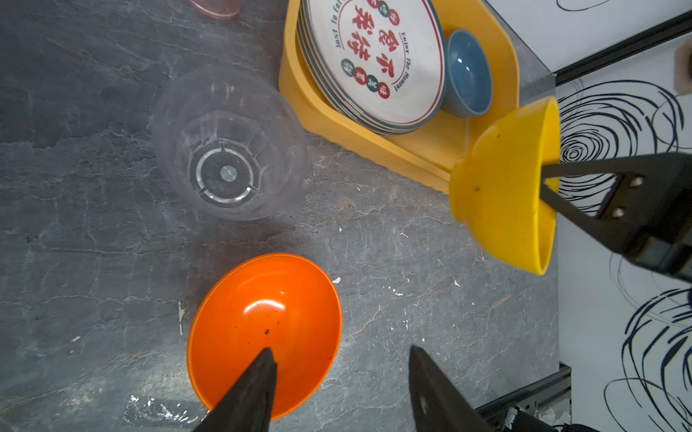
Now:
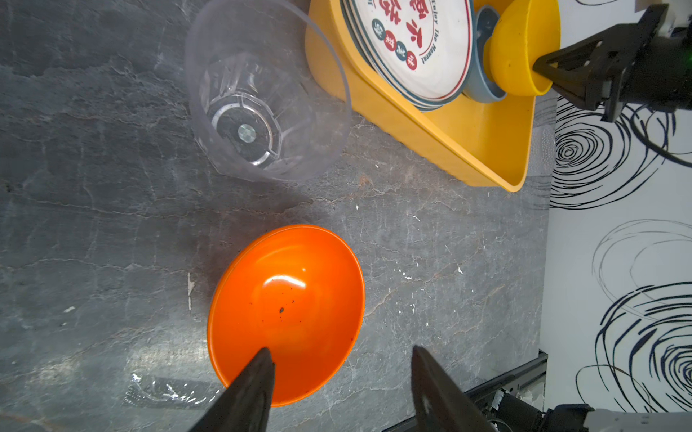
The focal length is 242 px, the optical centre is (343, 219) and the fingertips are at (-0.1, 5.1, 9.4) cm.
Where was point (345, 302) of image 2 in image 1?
[322, 322]
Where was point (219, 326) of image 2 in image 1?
[199, 350]
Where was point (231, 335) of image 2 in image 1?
[212, 357]
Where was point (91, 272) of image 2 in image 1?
[94, 305]
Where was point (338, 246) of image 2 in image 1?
[312, 269]
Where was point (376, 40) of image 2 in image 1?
[345, 78]
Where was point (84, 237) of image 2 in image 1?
[88, 276]
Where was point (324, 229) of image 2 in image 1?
[296, 256]
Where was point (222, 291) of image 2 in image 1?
[199, 318]
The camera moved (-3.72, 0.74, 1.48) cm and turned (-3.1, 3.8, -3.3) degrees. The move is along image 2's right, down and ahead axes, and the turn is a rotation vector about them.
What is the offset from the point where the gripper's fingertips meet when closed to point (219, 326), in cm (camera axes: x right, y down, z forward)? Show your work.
Match in image 1: (199, 350)
Lens distortion: small
With the camera's turn undone = (199, 350) rotated by (3.1, -3.8, 3.3) degrees = (173, 330)
Parallax in x = 173 − 219 = -46 px
Pixels from centre = 173 − 343 = -170 px
Depth = (focal length × move right − pixels from centre × move ahead) ÷ parallax = (242 × (-3.72) − (-170) × 1.48) ÷ (-46) = (-900.24 − (-251.6)) ÷ (-46) = -648.64 ÷ (-46) = 14.1 cm
Right of the camera ≈ -7.2 cm
Down from the camera ≈ 5.8 cm
Offset = (right, down, depth) − fingertips = (-7.2, 5.8, 14.1) − (-0.1, 5.1, 9.4) = (-7.1, 0.7, 4.7) cm
If I closed now, would that point be between the fingertips? no
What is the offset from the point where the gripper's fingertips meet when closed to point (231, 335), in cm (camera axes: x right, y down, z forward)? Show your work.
Match in image 1: (212, 357)
Lens distortion: small
With the camera's turn undone = (212, 357) rotated by (3.1, -3.8, 3.3) degrees = (187, 337)
Parallax in x = 187 − 231 = -44 px
Pixels from centre = 187 − 343 = -156 px
Depth = (focal length × move right − pixels from centre × move ahead) ÷ parallax = (242 × (-3.72) − (-156) × 1.48) ÷ (-44) = (-900.24 − (-230.88)) ÷ (-44) = -669.36 ÷ (-44) = 15.2 cm
Right of the camera ≈ -7.0 cm
Down from the camera ≈ 6.8 cm
Offset = (right, down, depth) − fingertips = (-7.0, 6.8, 15.2) − (-0.1, 5.1, 9.4) = (-6.9, 1.7, 5.8) cm
If I closed now, would that point be between the fingertips? no
